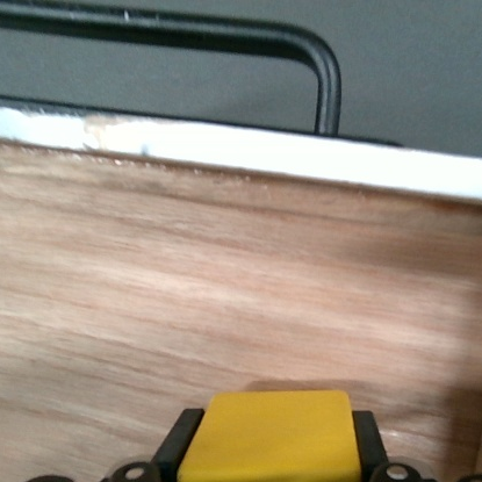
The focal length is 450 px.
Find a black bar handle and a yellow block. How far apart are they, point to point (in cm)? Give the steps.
Black bar handle: at (48, 18), depth: about 13.4 cm
Yellow block: at (270, 469), depth: about 11.7 cm
Gap across the image: about 14.6 cm
Depth gap = 13.4 - 11.7 = 1.7 cm
Distance = sqrt(gap across the image^2 + depth gap^2) = sqrt(14.6^2 + 1.7^2) = 14.7 cm
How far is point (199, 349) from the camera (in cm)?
17.8
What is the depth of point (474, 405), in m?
0.17
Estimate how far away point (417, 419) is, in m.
0.18
